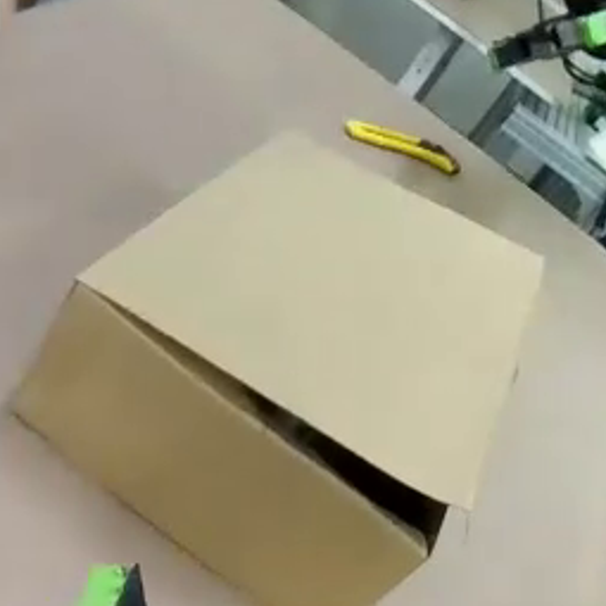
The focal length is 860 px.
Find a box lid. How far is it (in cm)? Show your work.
Location: (371, 310)
Endpoints: (177, 206), (507, 389)
Span in pixels = sqrt((507 - 177)^2 + (389 - 206)^2) = 377 px
Physical span ≈ 18.3 cm
Depth = focal length * physical span / span in pixels = 860 * 18.3 / 377 = 41.7 cm
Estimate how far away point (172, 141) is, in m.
0.612
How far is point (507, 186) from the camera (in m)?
0.932
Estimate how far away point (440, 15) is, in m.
1.749
